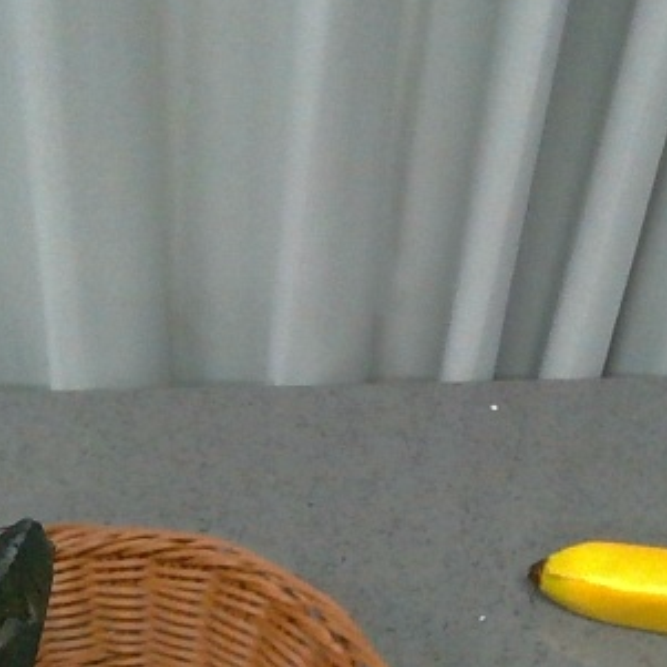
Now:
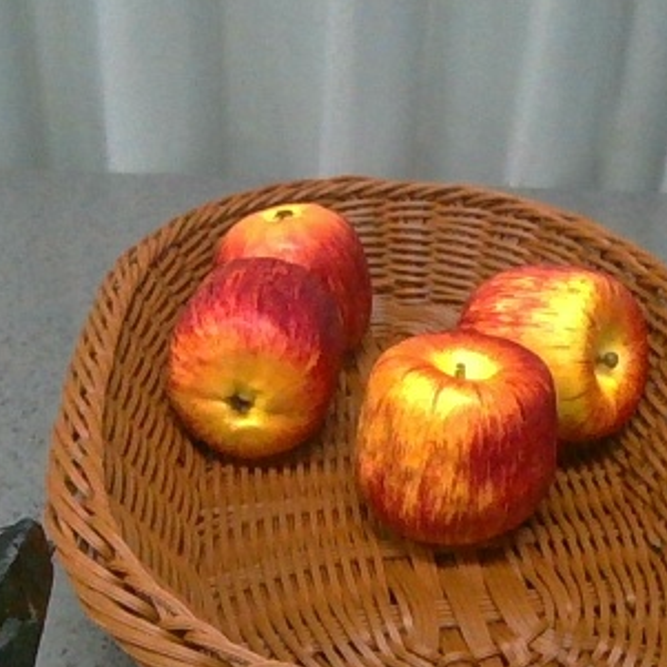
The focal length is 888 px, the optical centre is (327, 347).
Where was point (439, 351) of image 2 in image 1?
out of view
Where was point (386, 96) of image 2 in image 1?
[127, 297]
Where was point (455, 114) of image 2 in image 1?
[213, 303]
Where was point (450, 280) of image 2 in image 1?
[172, 651]
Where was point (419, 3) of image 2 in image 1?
[158, 195]
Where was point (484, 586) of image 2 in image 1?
out of view
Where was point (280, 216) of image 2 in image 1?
out of view
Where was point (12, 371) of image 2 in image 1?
out of view
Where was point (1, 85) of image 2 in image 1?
out of view
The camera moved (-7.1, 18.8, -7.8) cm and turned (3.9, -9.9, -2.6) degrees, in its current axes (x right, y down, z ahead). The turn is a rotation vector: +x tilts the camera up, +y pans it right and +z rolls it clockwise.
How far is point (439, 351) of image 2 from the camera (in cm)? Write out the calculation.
Match in image 1: out of view, so can't triangulate
Estimated depth ≈ 29.2 cm
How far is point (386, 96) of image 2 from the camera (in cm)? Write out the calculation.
Match in image 1: (127, 297)
Lens distortion: small
Corrected for the turn = (127, 297) rotated by (-3.9, 9.9, 2.6) degrees = (285, 353)
Disparity in y = 353 - 96 = 257 px
Pixels from centre = 353 - 347 = 6 px
Depth = (focal length · move down - pixels from centre · move ahead) / disparity = (888 · 18.8 - 6 · (-7.8)) / 257 = (16694.4 - (-46.8)) / 257 = 16741.2 / 257 = 65.1 cm
